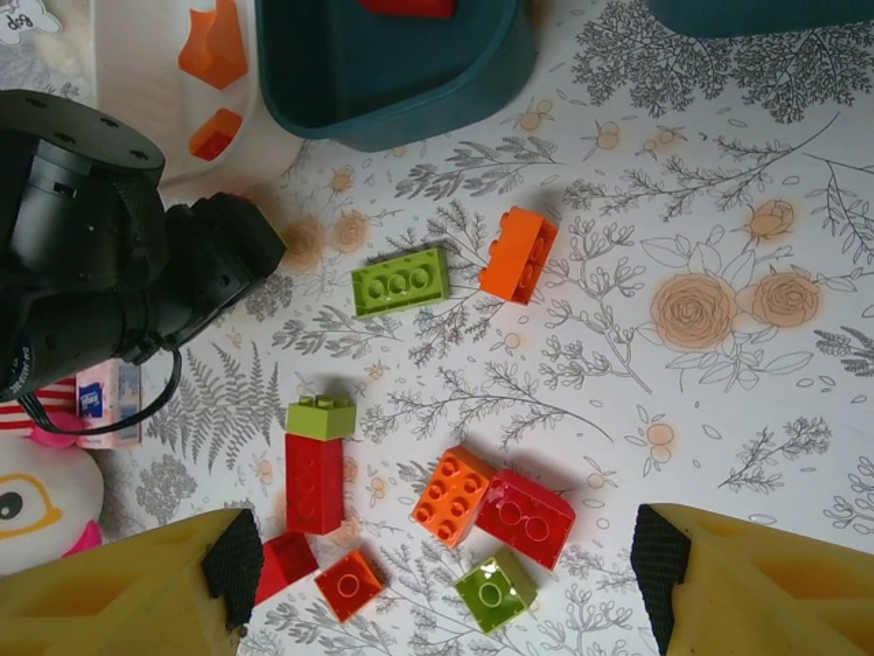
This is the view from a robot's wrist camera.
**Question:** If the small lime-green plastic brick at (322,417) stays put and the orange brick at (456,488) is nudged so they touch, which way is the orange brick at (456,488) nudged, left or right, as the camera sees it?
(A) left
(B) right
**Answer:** A

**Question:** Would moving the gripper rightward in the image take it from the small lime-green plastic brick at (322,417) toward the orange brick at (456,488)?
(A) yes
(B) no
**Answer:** A

